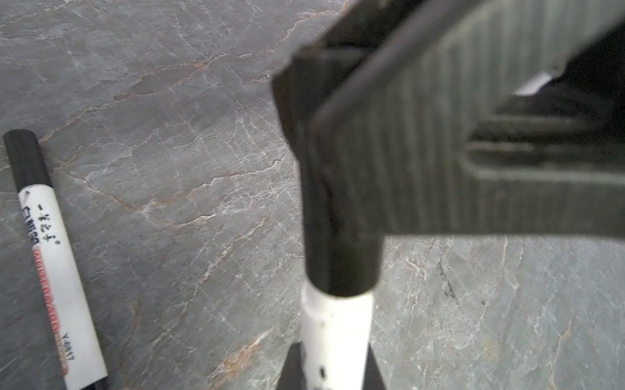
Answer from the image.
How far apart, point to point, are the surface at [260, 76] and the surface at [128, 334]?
205 millimetres

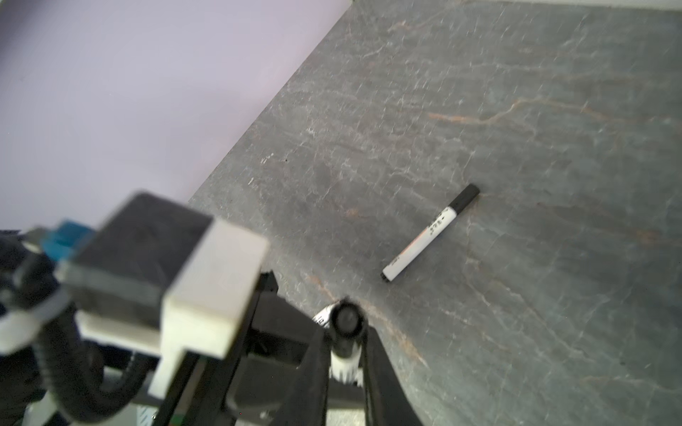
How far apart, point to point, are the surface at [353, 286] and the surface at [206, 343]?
230 millimetres

